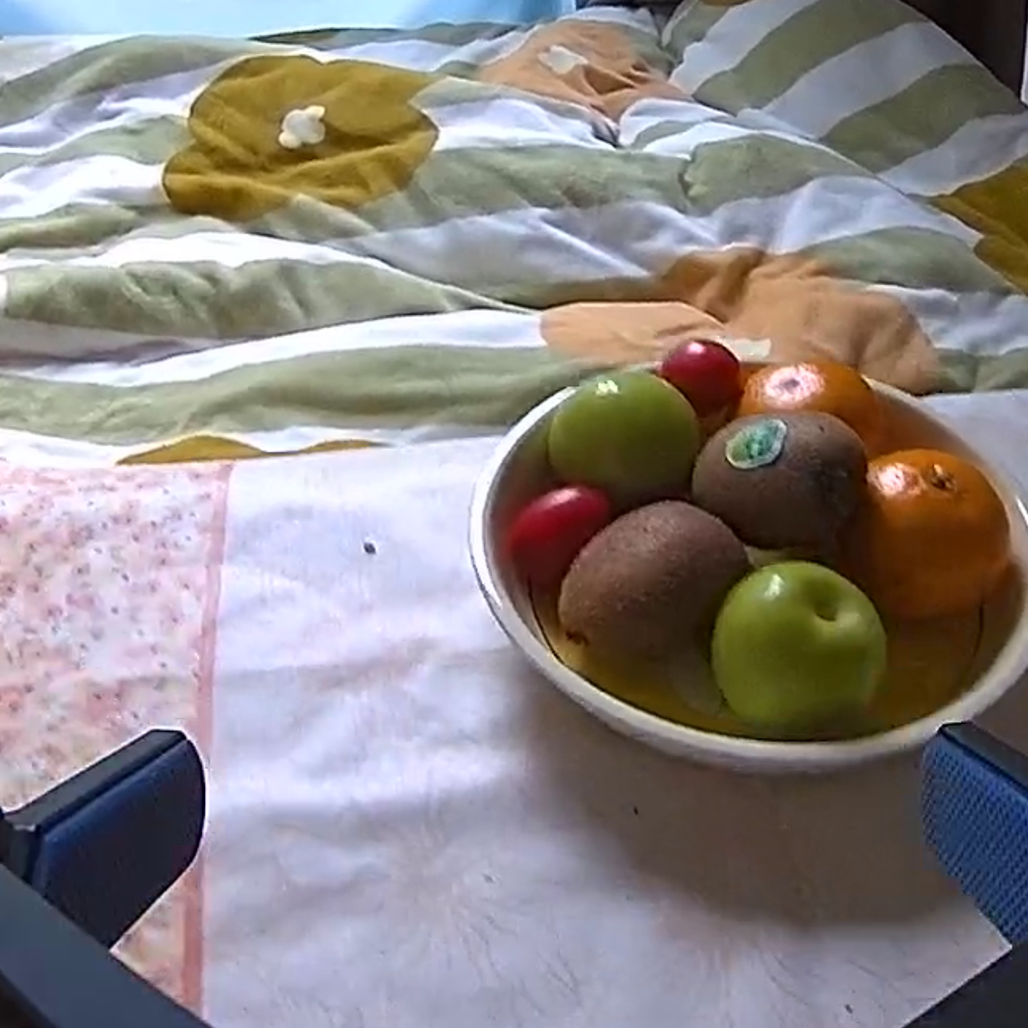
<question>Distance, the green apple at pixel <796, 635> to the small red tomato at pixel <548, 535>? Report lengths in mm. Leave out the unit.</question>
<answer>100</answer>
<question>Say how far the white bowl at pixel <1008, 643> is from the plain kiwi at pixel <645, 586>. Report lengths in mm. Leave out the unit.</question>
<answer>121</answer>
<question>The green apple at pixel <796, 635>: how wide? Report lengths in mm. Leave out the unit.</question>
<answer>51</answer>
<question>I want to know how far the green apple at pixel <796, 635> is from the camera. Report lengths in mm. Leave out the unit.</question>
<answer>334</answer>
